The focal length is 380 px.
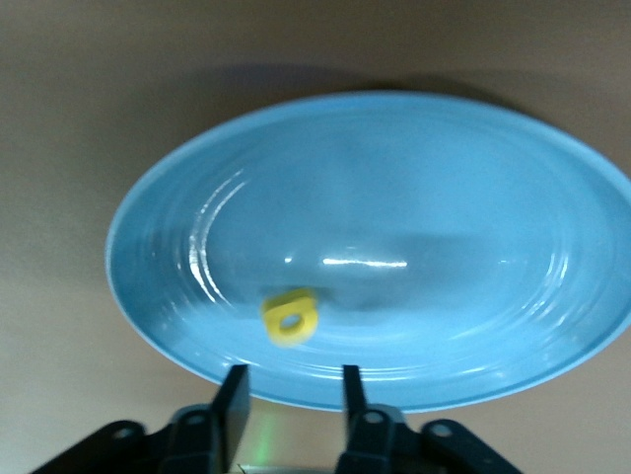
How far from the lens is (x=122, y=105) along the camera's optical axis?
0.381 feet

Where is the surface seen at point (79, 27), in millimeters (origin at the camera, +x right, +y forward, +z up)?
(-63, 100, 56)

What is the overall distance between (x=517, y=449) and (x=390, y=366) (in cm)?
24.7

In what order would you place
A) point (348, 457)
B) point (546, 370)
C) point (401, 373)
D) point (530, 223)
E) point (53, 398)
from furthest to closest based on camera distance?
1. point (53, 398)
2. point (401, 373)
3. point (546, 370)
4. point (530, 223)
5. point (348, 457)

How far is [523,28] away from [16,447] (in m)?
0.61

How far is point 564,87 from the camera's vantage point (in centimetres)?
10.6

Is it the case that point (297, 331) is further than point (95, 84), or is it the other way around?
point (297, 331)

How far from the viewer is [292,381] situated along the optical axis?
22.0 centimetres

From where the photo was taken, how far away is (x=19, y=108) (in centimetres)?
11.8

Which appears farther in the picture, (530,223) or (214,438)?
(530,223)

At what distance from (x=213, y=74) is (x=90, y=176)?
65 mm

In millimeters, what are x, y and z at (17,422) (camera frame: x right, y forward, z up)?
(-292, 368, -175)

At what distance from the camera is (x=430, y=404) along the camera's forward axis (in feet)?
0.70

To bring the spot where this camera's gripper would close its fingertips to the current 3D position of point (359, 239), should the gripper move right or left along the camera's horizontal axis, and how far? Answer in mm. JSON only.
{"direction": "right", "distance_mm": 26}

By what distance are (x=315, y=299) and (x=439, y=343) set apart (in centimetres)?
7.2

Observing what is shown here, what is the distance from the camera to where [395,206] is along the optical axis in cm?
13.5

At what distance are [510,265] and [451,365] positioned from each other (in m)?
0.08

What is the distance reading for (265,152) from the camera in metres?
0.12

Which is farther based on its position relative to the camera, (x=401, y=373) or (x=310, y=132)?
(x=401, y=373)

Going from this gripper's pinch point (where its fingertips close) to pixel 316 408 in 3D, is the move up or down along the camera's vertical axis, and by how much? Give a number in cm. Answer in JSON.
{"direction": "down", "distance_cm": 3.5}

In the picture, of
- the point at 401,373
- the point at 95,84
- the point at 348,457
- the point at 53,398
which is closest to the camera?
the point at 348,457

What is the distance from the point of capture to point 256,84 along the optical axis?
109mm

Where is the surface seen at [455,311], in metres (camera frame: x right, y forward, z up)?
(0.064, 0.179, -0.033)

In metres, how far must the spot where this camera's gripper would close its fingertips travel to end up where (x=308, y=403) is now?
0.07

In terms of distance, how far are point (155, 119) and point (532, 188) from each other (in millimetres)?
122

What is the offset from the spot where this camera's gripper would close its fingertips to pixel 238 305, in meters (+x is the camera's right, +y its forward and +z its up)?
(-0.028, 0.019, 0.032)

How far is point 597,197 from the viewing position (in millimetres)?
113
